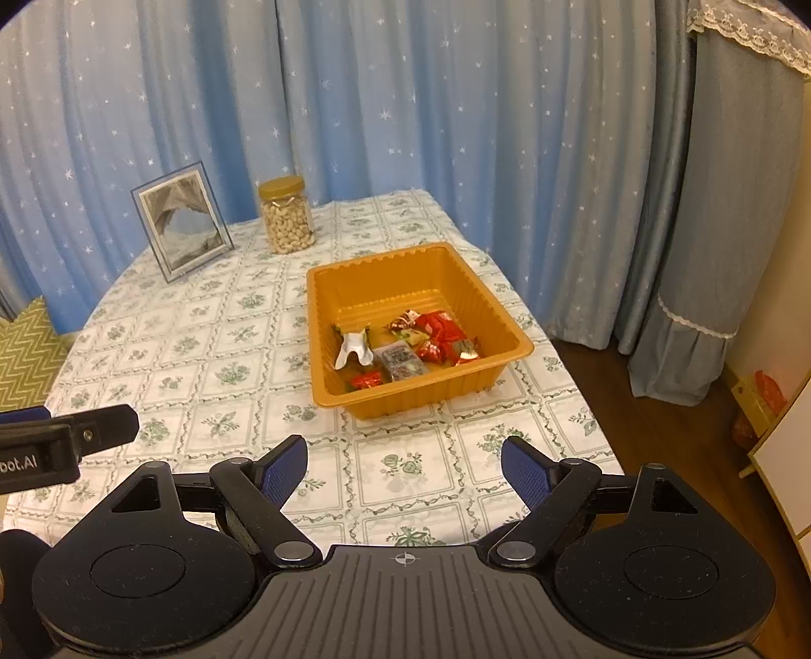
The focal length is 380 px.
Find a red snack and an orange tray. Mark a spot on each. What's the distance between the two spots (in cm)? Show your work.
Red snack: at (429, 351), depth ≈ 43.2 cm
Orange tray: at (356, 294), depth ≈ 53.7 cm
Offset in the image plane ≈ 12.7 cm
Depth offset = 53.7 - 43.2 = 10.5 cm
Distance = √(offset in the image plane² + depth offset²) = √(12.7² + 10.5²) = 16.5 cm
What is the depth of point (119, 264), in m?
0.931
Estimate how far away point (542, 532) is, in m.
0.062
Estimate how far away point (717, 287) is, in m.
0.890
